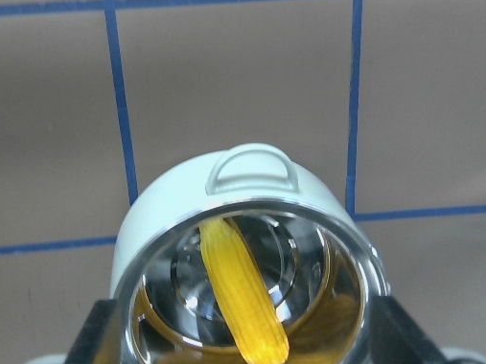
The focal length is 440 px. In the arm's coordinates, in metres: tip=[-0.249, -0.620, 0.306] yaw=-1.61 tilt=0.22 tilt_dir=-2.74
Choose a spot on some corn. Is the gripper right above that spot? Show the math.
Corn: pixel (239, 288)
Spot straight below the gripper: (190, 118)
Gap right in the picture ≈ 0.037 m
Gap up in the picture ≈ -0.143 m
Picture right, in the arm's axes = (cos(yaw), sin(yaw)) = (cos(-1.61), sin(-1.61)) = (-0.039, -0.999)
Picture up, in the arm's axes = (-sin(yaw), cos(yaw)) = (0.999, -0.039)
Move = gap right × picture right + gap up × picture up = 0.037 × (-0.039, -0.999) + (-0.143) × (0.999, -0.039) = (-0.144, -0.031) m
Goal = tip + move = (-0.249, -0.620) + (-0.144, -0.031) = (-0.393, -0.651) m
Length of the move = √((-0.144)² + (-0.031)²) = 0.147 m
Lined up (within 0.02 m)? 0.147 ≥ 0.02, so no
